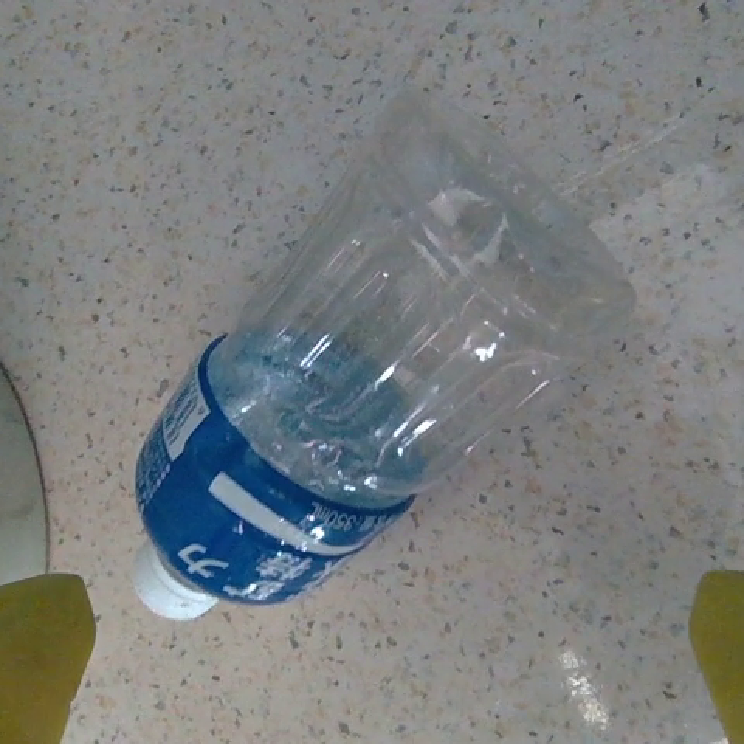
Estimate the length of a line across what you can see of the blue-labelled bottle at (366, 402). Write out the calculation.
Actual size ≈ 14.3 cm
Opposite edges: (216, 604), (535, 176)
Size in the image = sqrt((535 - 216)^2 + (604 - 176)^2) = 534 px
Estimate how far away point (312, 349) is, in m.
0.116
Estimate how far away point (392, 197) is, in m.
0.102
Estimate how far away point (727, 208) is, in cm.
15.5
